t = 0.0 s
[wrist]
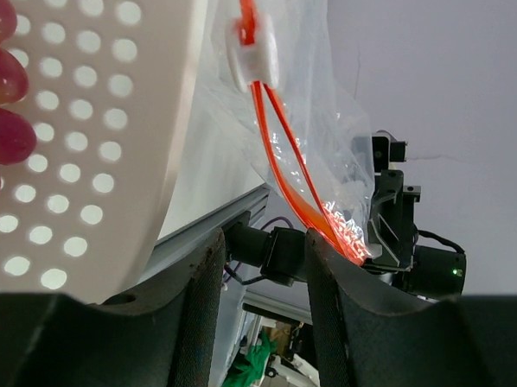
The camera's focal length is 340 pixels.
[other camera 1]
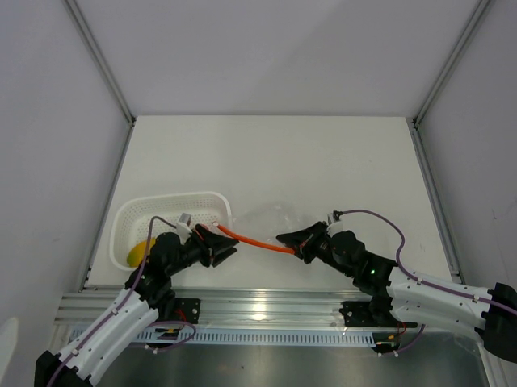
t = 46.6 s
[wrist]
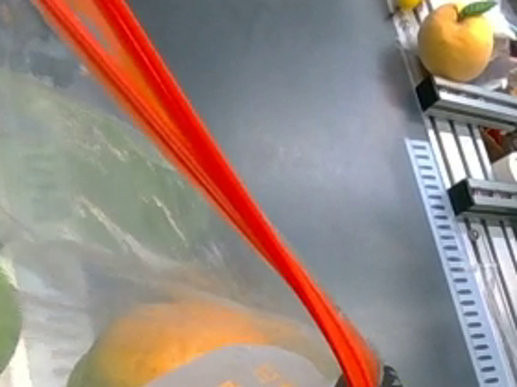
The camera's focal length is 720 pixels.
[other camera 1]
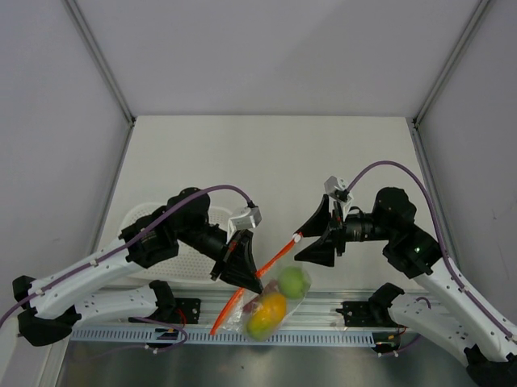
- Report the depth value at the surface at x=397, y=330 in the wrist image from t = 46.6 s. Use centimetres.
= 59.0
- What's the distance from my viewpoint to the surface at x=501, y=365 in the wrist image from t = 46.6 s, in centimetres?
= 63.5
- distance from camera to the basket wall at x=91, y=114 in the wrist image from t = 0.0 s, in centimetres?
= 11.8
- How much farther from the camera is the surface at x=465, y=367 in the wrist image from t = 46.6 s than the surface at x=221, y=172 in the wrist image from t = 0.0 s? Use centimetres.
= 15.3
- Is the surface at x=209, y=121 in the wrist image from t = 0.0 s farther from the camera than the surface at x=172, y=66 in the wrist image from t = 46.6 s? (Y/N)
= N
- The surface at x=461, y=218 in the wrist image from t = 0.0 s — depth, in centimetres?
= 75.0
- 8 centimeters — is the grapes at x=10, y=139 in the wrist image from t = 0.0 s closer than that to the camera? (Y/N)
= N
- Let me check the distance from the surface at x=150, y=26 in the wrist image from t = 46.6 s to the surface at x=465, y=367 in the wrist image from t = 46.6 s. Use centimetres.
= 38.7
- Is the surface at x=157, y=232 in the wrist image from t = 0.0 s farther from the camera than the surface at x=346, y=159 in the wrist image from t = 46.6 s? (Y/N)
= N
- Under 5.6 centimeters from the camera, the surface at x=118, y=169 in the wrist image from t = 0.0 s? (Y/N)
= N
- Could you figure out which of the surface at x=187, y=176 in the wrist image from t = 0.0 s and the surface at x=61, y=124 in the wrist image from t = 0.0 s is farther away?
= surface at x=187, y=176 in the wrist image from t = 0.0 s
